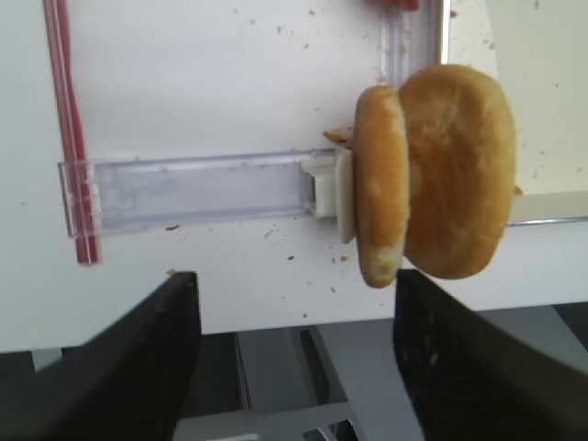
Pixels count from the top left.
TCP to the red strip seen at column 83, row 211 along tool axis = 0.117 metres
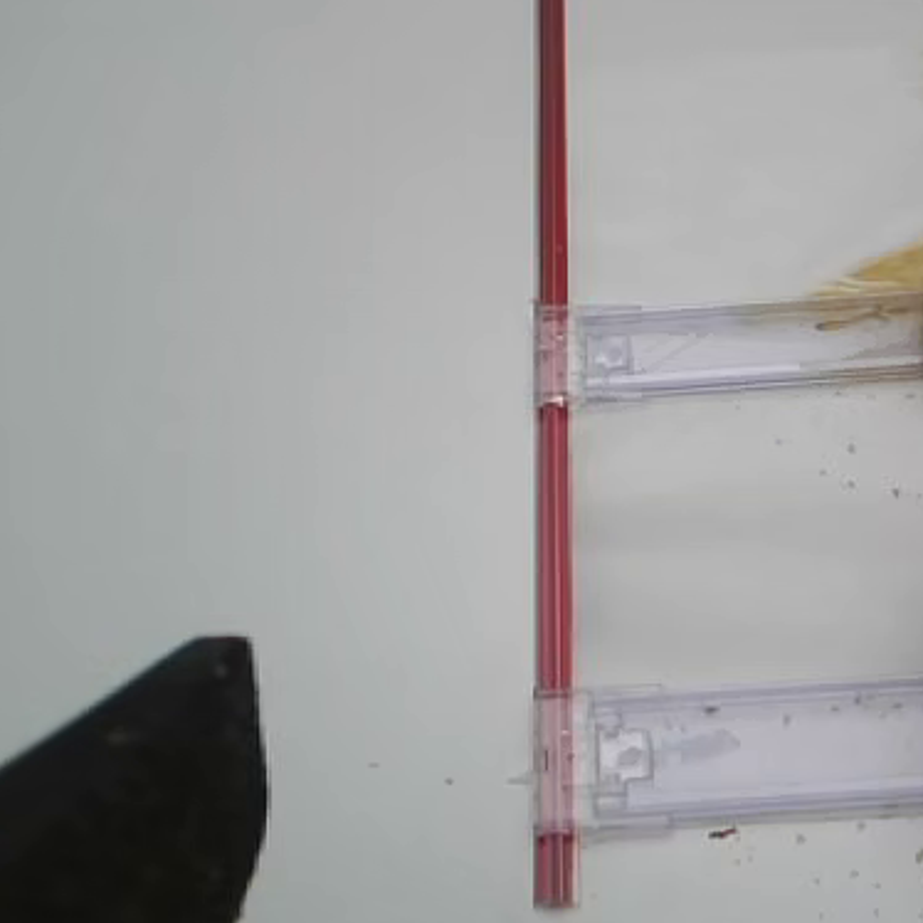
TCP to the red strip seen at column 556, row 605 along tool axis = 0.212 metres
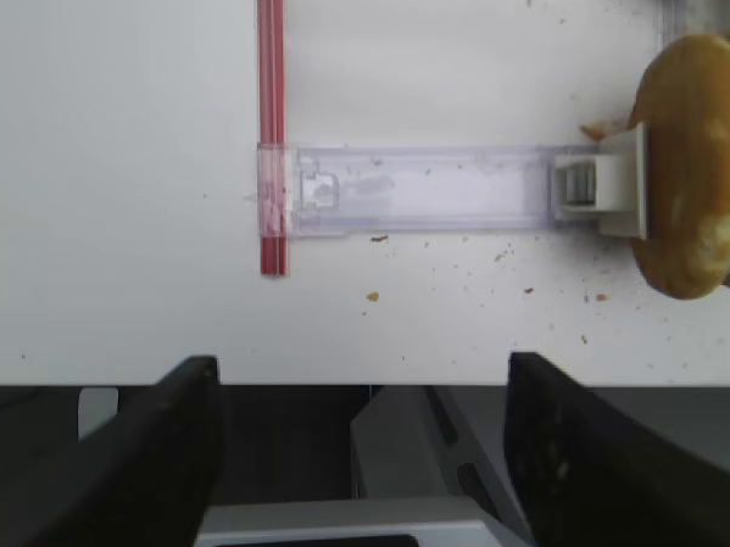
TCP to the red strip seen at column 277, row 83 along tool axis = 0.154 metres
